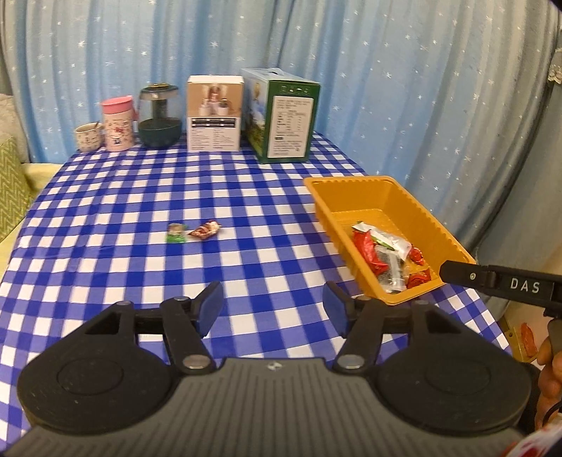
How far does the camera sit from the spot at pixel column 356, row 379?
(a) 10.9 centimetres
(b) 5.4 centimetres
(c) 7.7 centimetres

(b)

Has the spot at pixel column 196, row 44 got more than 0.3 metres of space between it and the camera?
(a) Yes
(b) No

(a)

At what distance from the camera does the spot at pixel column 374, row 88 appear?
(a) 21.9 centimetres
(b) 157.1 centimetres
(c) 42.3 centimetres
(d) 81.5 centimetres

(d)

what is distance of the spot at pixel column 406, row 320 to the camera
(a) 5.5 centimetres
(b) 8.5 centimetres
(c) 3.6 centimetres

(b)

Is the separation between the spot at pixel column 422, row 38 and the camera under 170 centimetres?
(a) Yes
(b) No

(a)

